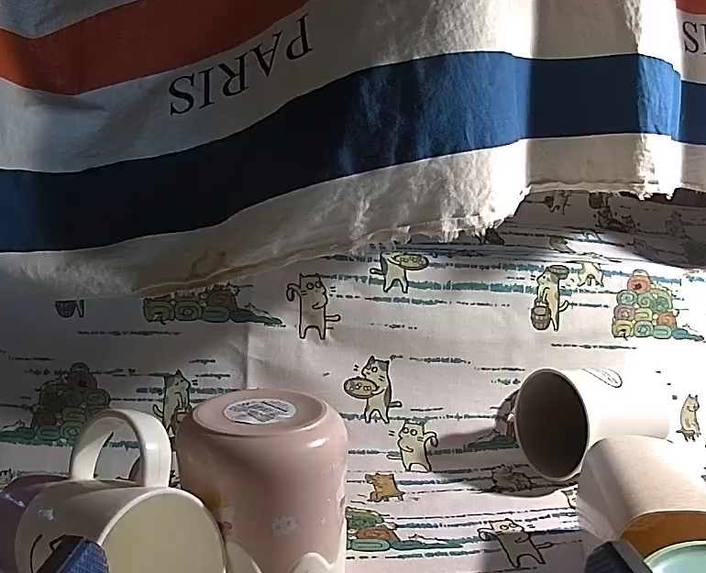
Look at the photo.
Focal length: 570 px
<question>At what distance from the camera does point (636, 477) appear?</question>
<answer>9.5 inches</answer>
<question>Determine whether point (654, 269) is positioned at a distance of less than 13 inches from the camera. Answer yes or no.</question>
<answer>no</answer>
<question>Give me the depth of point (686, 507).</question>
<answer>7.9 inches</answer>
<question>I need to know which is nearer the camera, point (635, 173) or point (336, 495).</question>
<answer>point (336, 495)</answer>
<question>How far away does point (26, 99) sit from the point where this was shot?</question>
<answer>14.3 inches</answer>
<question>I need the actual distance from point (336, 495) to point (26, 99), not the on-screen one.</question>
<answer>14.3 inches</answer>
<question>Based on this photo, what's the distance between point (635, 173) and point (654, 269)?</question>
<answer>4.7 inches</answer>
